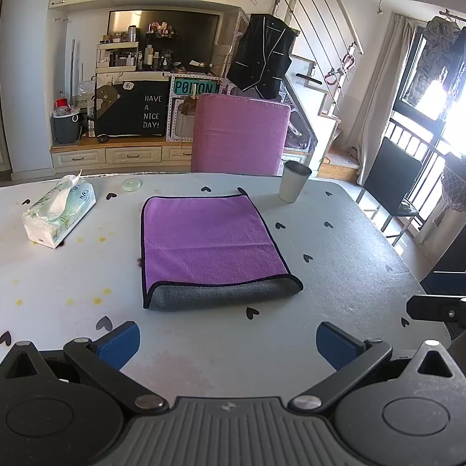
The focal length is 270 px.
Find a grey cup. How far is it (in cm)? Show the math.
Pixel: (294, 181)
Edges: (281, 176), (303, 188)
Size in pixels = √((303 − 281)² + (188 − 176)²) = 25 px
Actual size ≈ 6.7 cm
Depth = focal length × actual size ÷ size in pixels = 270 × 6.7 ÷ 25 = 72.4 cm
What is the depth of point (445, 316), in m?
0.139
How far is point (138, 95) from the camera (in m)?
1.716
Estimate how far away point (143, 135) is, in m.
1.978
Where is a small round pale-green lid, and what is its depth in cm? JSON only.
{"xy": [131, 184], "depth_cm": 65.0}
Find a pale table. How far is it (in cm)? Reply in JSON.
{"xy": [336, 250], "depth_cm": 63.3}
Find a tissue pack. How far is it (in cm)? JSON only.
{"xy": [58, 214], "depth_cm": 45.8}
